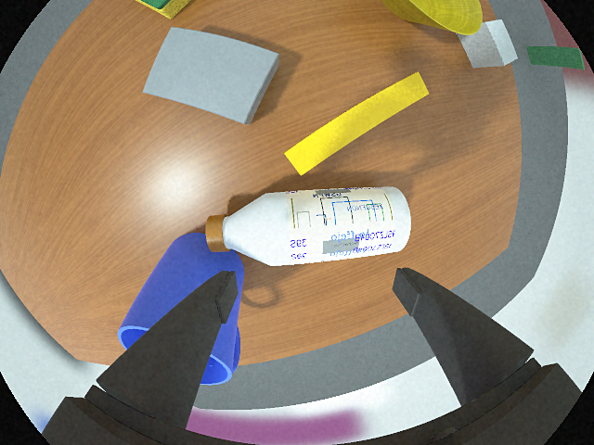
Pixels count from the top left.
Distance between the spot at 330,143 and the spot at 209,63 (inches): 4.4 inches
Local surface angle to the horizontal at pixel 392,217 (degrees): 31 degrees
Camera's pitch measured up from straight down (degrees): 27 degrees
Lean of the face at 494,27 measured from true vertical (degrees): 89 degrees
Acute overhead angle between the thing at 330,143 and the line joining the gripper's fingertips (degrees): 35 degrees
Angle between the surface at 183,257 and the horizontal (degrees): 90 degrees
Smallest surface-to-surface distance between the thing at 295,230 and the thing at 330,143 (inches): 0.6 inches
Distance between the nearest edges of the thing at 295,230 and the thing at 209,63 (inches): 2.1 inches
